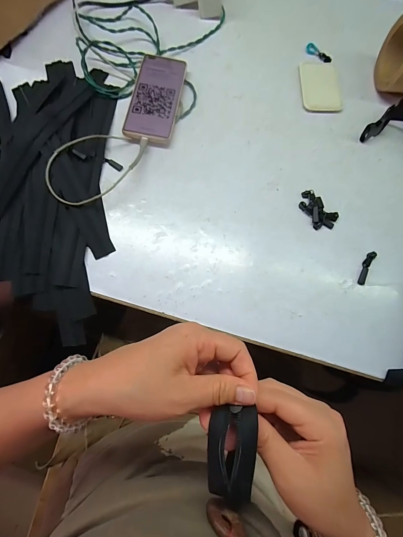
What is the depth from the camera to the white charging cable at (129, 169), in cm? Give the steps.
Edge pixels: (45, 185), (148, 143)
Physical size across the view: about 16.7 cm
Size in the image = sqrt((148 - 45)^2 + (185 - 143)^2) = 111 px
Focal length: about 270 px
Distance = focal length * physical size / size in the image = 270 * 16.7 / 111 = 40.6 cm
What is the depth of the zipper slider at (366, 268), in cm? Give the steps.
Edge pixels: (373, 251), (358, 285)
Physical size across the view: about 5.3 cm
Size in the image = sqrt((373 - 358)^2 + (285 - 251)^2) = 37 px
Distance = focal length * physical size / size in the image = 270 * 5.3 / 37 = 38.7 cm
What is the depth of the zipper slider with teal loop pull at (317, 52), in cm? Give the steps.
Edge pixels: (306, 44), (329, 63)
Physical size across the view: about 5.4 cm
Size in the image = sqrt((329 - 306)^2 + (63 - 44)^2) = 30 px
Distance = focal length * physical size / size in the image = 270 * 5.4 / 30 = 48.6 cm
